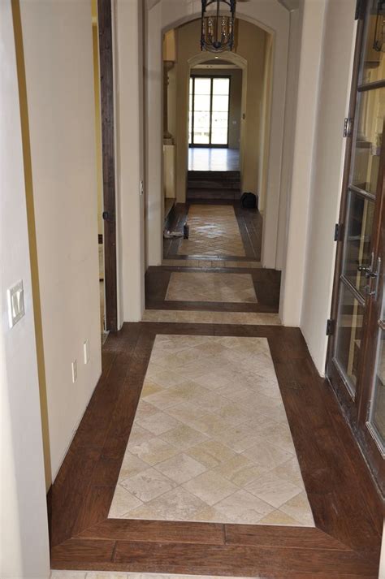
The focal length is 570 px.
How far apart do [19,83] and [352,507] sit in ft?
7.81

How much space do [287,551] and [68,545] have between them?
0.93m

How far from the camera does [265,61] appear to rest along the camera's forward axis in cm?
1075

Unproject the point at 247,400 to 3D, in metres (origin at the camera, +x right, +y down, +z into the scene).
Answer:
(0.36, 0.73, 3.71)

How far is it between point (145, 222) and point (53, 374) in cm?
426

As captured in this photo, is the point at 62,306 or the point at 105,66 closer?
the point at 62,306

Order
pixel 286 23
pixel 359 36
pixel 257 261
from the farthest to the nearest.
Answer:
pixel 257 261, pixel 286 23, pixel 359 36

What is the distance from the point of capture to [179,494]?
108 inches

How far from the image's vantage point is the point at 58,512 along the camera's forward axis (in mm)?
2609

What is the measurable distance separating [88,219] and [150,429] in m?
1.32

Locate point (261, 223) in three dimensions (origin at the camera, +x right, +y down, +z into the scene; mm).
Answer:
(1189, -1139, 9789)

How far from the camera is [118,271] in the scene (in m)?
4.79

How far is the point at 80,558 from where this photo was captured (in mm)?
2342

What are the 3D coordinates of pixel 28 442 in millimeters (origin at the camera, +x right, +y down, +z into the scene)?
(-553, 516, 1911)

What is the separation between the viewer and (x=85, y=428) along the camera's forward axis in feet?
11.0

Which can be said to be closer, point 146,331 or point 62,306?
point 62,306

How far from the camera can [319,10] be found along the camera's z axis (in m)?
4.31

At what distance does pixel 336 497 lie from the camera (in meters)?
2.74

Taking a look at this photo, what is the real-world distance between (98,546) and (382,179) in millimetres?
2192

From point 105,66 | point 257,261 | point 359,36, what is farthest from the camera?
point 257,261

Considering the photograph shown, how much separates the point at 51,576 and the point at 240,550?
0.78 metres

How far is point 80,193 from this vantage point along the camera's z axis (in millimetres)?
3213

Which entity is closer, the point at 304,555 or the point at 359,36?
the point at 304,555
